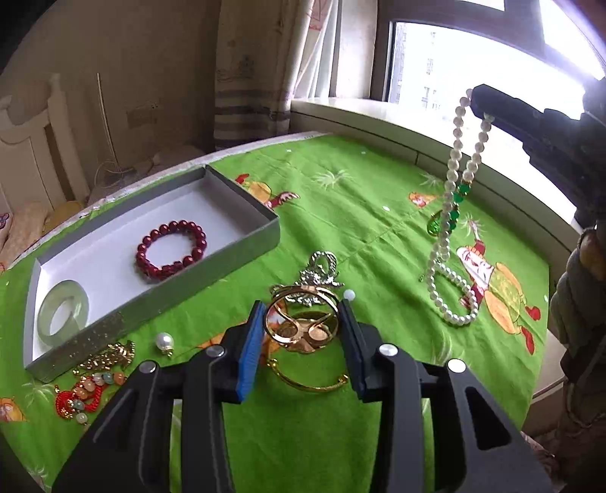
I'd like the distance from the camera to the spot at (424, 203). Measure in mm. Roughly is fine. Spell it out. two hundred ninety-four millimetres
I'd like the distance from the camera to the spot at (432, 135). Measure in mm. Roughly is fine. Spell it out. three hundred seventy-five millimetres
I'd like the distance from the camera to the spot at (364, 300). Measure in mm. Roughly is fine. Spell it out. one hundred eighty-two millimetres
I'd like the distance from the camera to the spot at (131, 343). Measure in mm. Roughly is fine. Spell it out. one hundred thirty-four millimetres
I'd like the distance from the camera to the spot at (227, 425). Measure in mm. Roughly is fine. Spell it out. one hundred eight millimetres
